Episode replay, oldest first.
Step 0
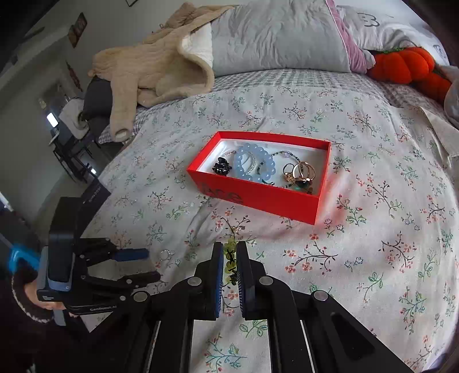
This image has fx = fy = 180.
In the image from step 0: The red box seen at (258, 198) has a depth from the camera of 20.8 centimetres.
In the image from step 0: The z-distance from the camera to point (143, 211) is 30.7 centimetres.
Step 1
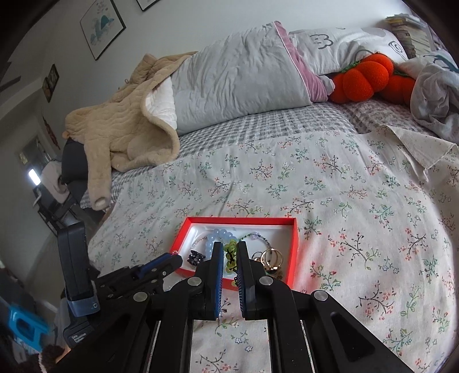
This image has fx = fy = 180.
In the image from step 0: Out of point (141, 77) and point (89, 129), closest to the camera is point (141, 77).
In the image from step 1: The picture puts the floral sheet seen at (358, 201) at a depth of 24.1 centimetres.
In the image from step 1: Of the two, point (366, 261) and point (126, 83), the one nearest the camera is point (366, 261).
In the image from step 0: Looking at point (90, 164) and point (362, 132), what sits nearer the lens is point (362, 132).
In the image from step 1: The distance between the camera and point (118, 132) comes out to 82.6 centimetres.
